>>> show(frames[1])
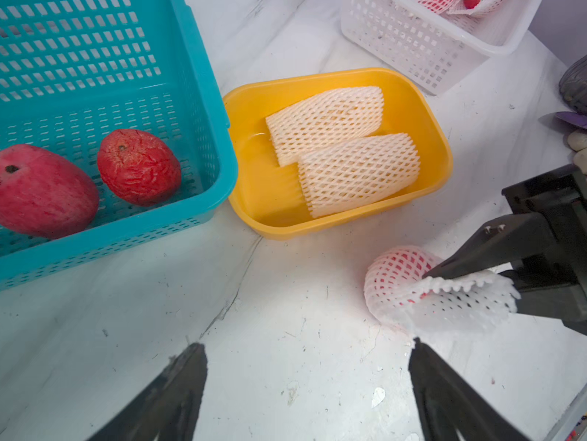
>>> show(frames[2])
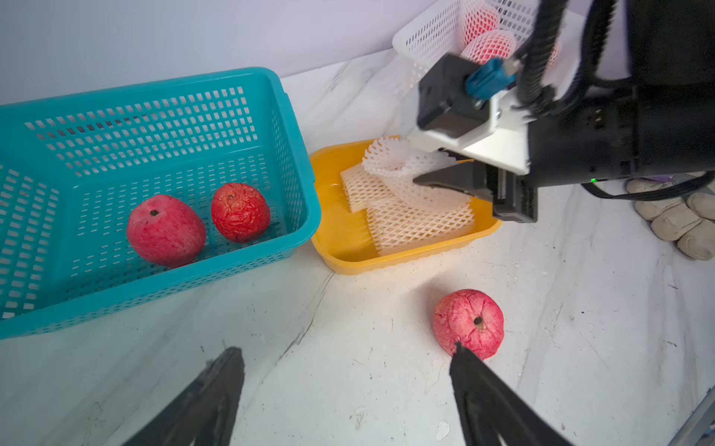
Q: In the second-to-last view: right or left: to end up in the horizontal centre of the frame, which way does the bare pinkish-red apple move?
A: right
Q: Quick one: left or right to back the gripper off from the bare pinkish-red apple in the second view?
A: left
